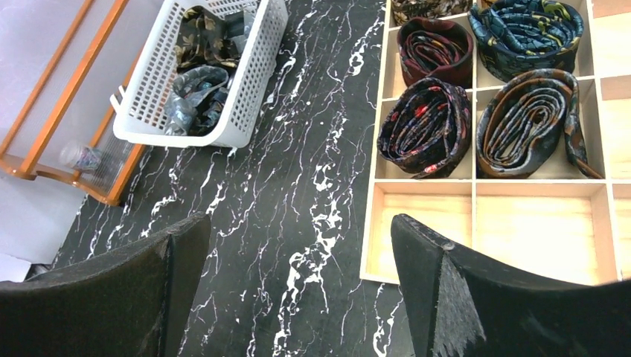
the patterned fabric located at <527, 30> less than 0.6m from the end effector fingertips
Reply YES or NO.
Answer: YES.
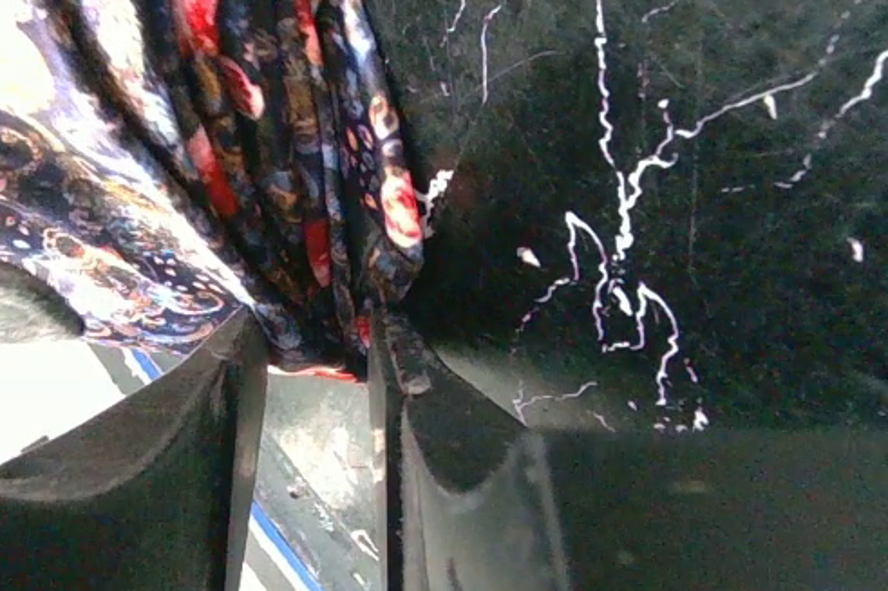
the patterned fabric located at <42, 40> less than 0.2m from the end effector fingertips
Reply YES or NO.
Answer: YES.
